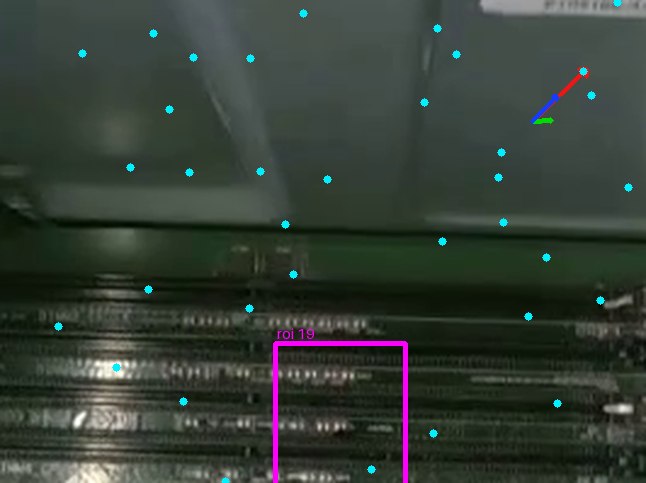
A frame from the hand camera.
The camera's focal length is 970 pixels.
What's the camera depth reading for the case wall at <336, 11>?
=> About 9.9 cm
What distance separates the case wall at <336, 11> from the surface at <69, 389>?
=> About 11.8 cm
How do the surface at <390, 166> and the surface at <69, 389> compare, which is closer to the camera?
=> The surface at <390, 166>
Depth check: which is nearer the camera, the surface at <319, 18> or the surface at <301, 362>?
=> The surface at <319, 18>
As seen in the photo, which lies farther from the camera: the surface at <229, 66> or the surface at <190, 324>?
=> The surface at <190, 324>
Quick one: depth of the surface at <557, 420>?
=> About 18.4 cm
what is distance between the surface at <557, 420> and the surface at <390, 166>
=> About 6.6 cm
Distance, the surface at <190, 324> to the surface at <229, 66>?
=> About 8.5 cm
